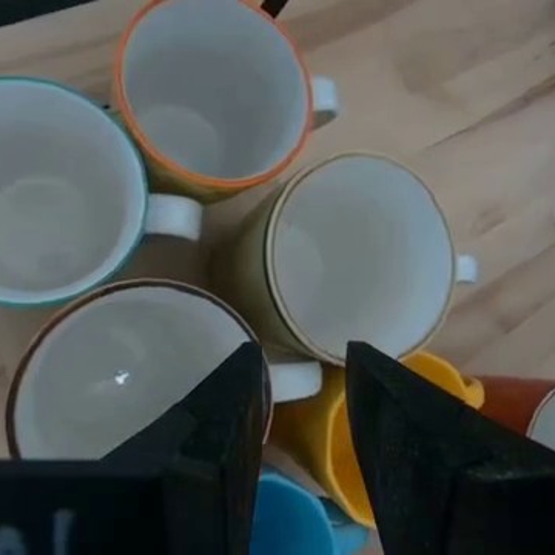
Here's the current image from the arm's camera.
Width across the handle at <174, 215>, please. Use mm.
About 23 millimeters.
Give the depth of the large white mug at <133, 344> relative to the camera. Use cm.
About 20.1 centimeters.
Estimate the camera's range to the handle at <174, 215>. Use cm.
About 20.9 centimeters.
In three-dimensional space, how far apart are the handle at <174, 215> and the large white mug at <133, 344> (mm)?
About 56 millimeters.
